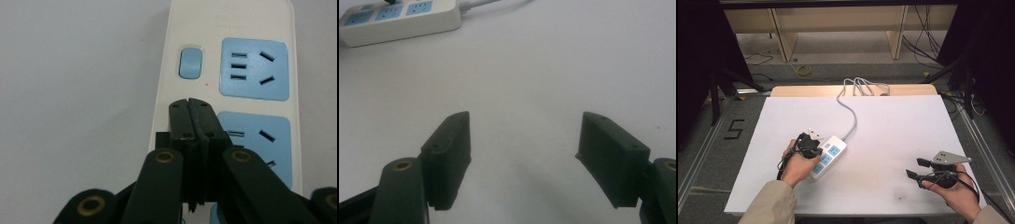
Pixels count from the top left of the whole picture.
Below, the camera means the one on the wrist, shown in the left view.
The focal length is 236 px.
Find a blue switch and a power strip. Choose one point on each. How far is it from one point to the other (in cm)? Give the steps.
Blue switch: at (191, 63), depth ~ 12.5 cm
Power strip: at (231, 32), depth ~ 12.9 cm
Offset across the image ~ 2.8 cm
Depth offset = 12.9 - 12.5 = 0.4 cm
Straight-line distance = sqrt(offset across the image**2 + depth offset**2) = sqrt(2.8**2 + 0.4**2) = 2.8 cm
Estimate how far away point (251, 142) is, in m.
0.110
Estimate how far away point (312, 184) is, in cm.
12.9
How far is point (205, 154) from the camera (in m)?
0.075
